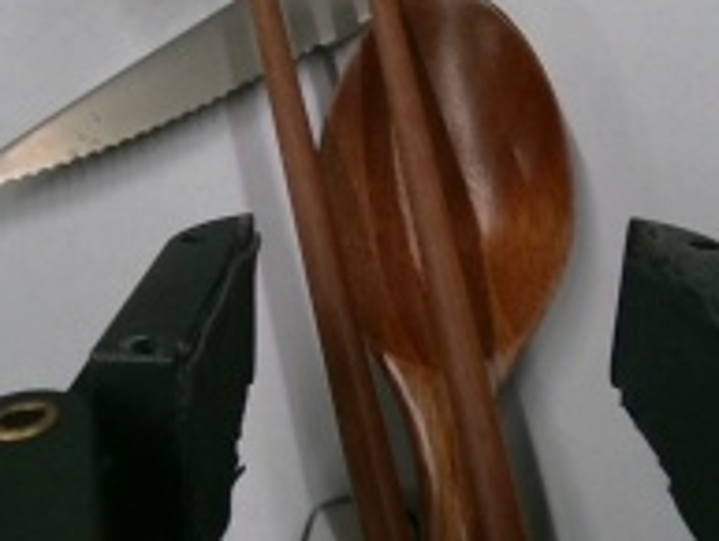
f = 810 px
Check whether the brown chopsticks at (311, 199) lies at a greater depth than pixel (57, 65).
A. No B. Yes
A
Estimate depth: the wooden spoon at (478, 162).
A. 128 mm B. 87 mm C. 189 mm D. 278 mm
A
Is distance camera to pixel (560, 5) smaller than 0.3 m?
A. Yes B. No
A
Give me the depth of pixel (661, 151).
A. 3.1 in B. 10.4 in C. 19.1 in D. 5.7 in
D
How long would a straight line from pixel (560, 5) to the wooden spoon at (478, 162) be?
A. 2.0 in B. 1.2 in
A
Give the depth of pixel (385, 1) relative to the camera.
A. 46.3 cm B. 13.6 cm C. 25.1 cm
B
